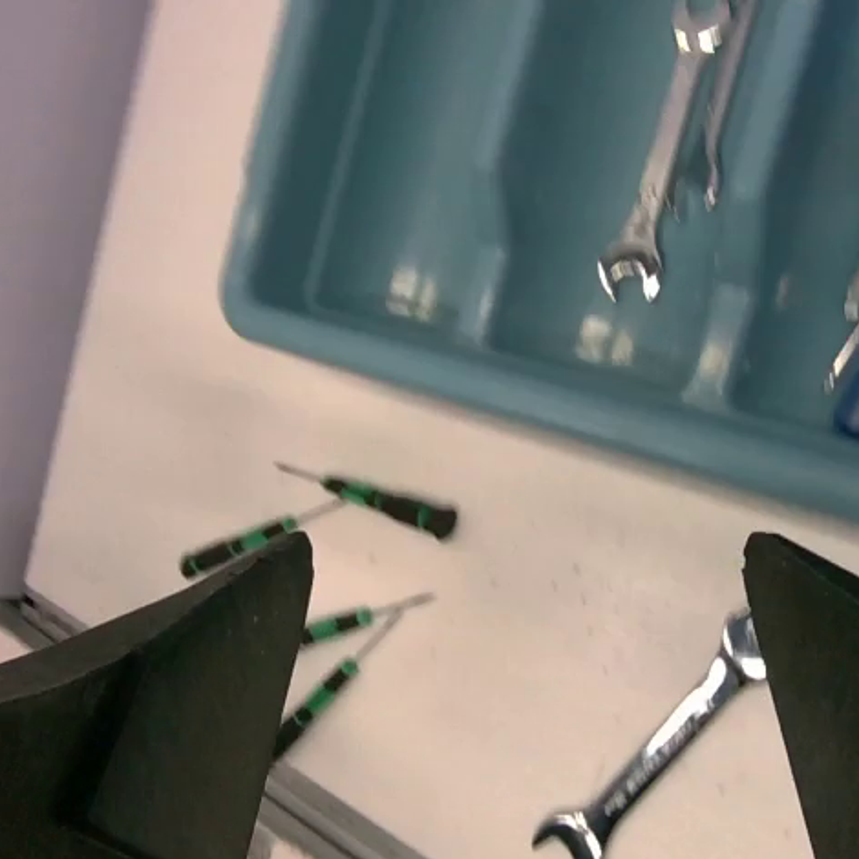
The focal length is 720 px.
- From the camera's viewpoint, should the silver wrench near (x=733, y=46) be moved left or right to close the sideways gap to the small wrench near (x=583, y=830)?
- left
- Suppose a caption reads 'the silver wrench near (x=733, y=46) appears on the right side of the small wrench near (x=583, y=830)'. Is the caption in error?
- no
